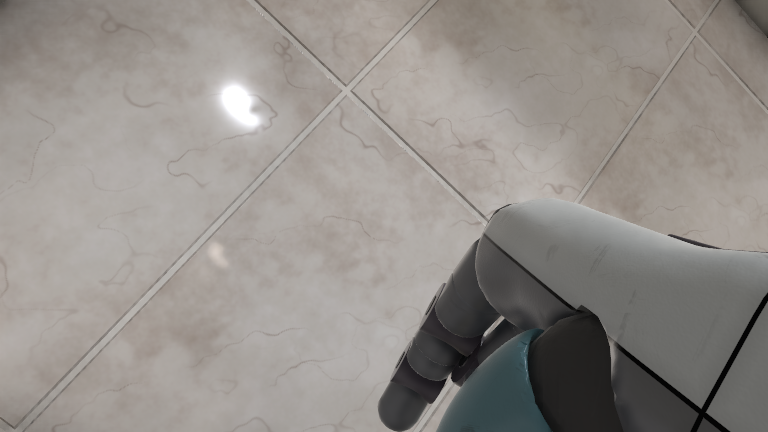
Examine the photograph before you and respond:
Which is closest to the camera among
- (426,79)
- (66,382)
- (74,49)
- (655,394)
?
(655,394)

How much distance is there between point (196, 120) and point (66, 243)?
0.365ft

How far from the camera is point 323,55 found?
1.267 ft

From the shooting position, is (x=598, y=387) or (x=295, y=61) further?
(x=295, y=61)

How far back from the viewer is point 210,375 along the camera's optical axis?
0.33 m

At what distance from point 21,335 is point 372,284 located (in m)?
0.22

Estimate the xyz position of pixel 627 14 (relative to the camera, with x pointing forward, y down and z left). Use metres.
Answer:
(0.481, -0.186, -0.225)

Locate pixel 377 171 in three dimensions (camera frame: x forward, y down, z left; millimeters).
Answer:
(386, -33, 5)

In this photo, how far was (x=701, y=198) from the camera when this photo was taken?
477 millimetres

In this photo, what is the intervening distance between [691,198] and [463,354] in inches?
14.75

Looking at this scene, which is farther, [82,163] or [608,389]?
[82,163]

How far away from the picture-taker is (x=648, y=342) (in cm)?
8.0

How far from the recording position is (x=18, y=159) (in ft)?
1.04

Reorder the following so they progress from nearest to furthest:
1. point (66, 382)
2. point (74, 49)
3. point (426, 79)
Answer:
point (66, 382)
point (74, 49)
point (426, 79)

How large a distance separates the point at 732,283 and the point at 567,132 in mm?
390

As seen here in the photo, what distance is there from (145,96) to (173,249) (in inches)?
4.07

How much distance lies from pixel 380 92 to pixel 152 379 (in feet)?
0.83

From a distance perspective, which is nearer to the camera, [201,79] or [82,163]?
[82,163]

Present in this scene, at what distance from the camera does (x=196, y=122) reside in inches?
13.87

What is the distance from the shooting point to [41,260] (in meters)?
0.31

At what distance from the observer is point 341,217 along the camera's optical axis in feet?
1.23

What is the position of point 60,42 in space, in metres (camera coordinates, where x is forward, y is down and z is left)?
(0.334, -0.111, 0.208)

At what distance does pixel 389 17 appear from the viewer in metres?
0.41
